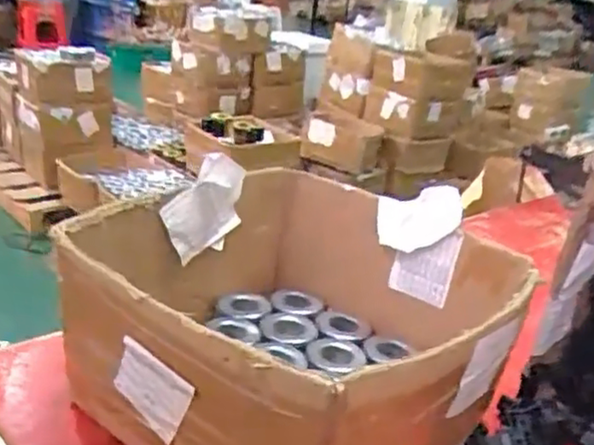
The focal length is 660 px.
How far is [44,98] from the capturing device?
2724 mm

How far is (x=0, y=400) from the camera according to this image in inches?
24.27

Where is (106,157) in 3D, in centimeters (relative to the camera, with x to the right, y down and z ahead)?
(-77.0, -24.3, 272.6)

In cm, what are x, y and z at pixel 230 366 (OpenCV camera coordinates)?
(-4.5, 9.6, 42.5)

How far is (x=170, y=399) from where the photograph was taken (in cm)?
47.4

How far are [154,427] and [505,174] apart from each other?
1.38 meters

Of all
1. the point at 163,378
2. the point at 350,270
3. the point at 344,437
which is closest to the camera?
the point at 344,437

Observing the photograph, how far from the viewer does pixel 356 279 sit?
74.4cm

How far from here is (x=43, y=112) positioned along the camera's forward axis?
8.908 feet

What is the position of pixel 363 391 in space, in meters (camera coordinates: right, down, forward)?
(0.042, 0.108, 0.404)

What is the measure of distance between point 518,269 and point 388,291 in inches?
6.15

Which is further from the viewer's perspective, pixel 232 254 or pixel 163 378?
pixel 232 254

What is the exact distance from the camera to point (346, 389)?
401 millimetres

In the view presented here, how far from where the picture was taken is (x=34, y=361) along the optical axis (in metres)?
0.67

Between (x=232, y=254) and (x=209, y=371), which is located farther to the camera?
(x=232, y=254)

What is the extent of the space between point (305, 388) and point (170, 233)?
1.061ft

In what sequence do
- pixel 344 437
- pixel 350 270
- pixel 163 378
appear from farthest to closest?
pixel 350 270
pixel 163 378
pixel 344 437

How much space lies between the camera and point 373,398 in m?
0.41

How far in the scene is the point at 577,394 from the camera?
0.64m

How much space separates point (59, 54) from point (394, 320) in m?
2.31

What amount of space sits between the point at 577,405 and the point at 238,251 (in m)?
0.40
